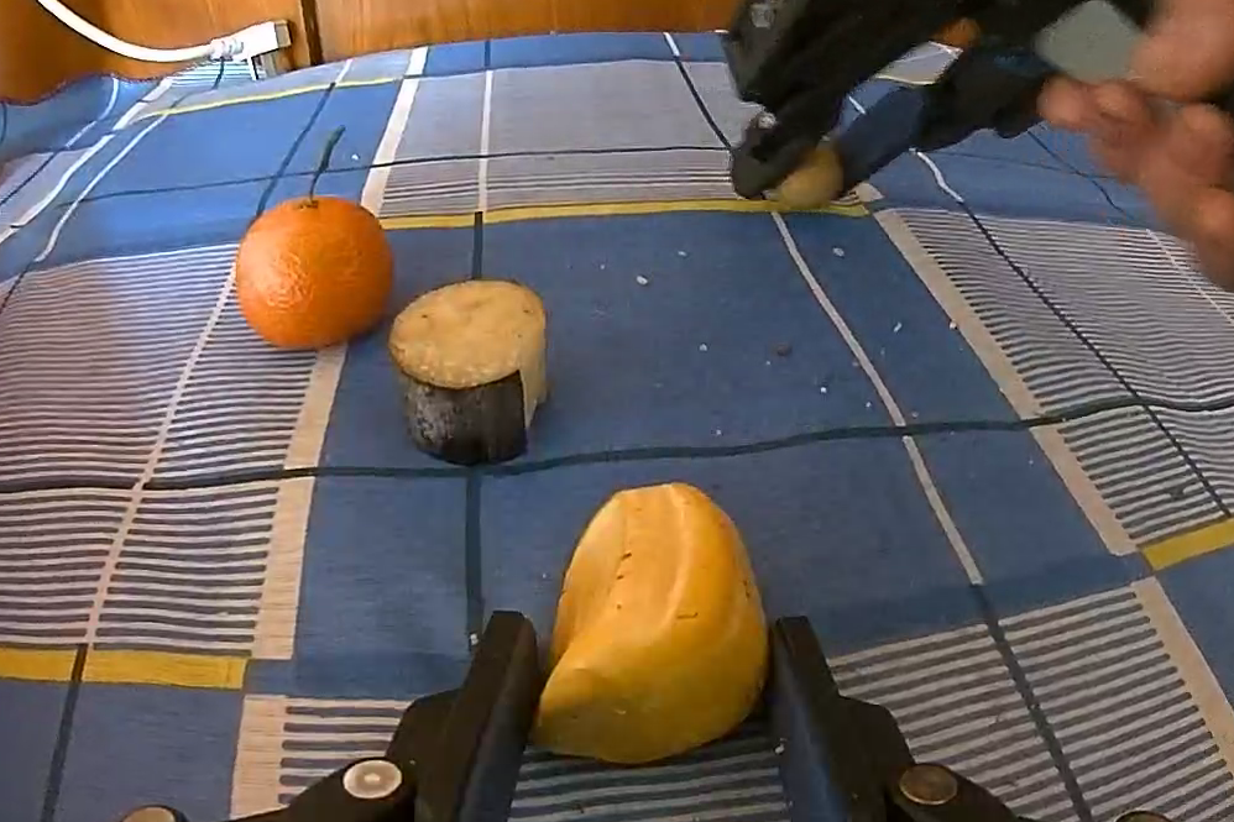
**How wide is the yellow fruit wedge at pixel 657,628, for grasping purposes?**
Roughly 1.3 in

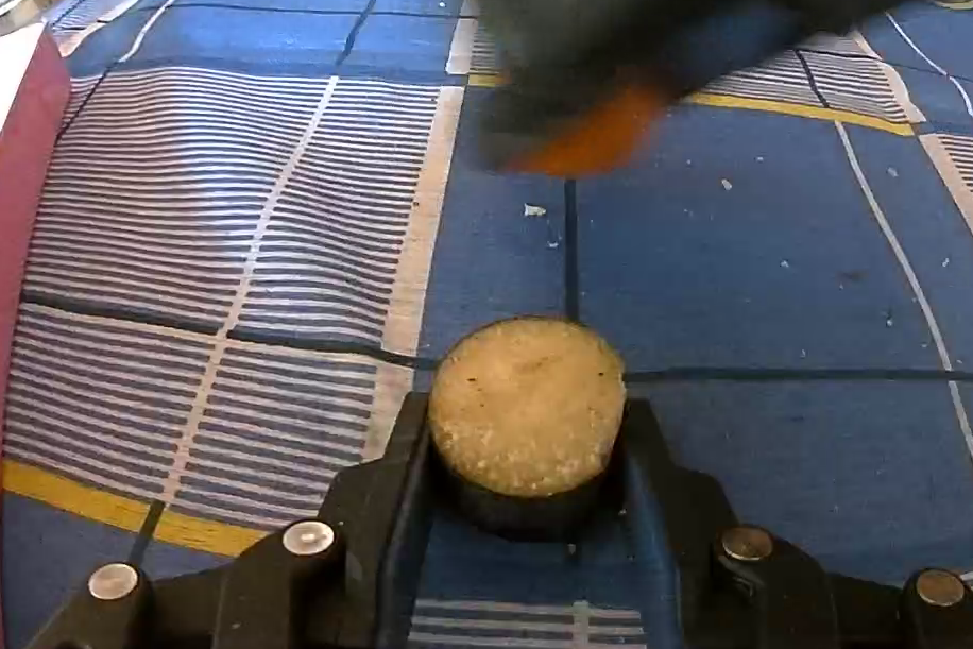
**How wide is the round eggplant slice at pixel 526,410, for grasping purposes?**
Roughly 1.2 in

